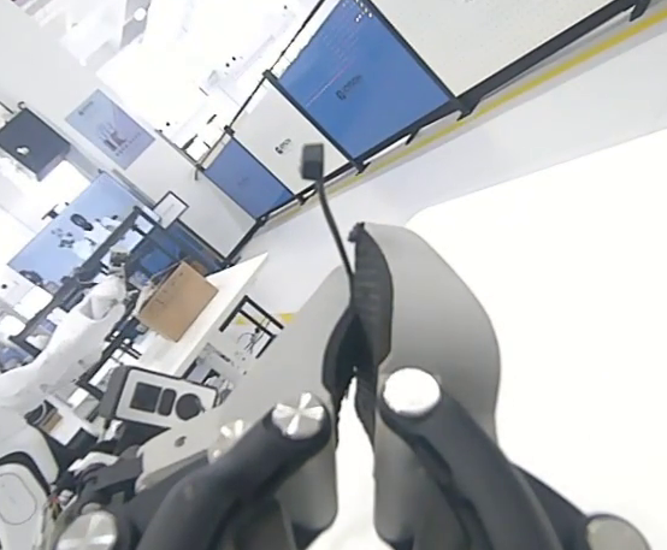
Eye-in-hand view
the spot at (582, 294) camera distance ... 38.6 cm
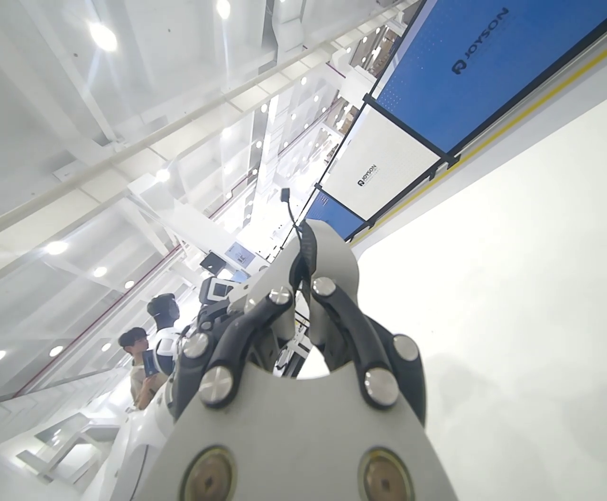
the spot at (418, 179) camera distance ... 252.1 cm
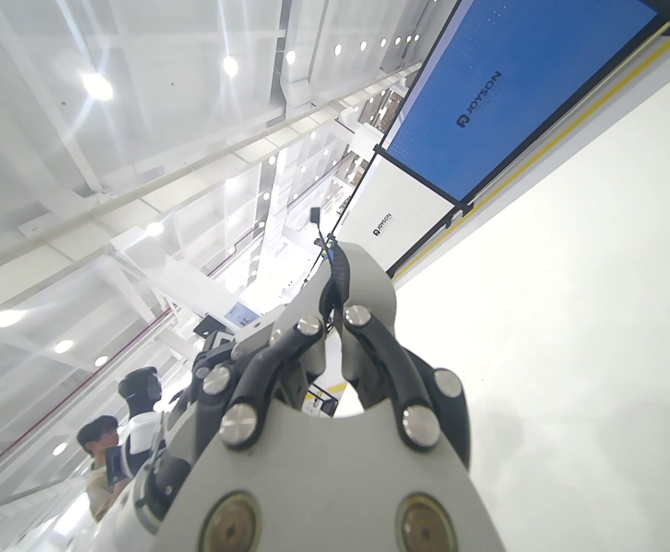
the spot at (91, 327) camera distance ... 721.6 cm
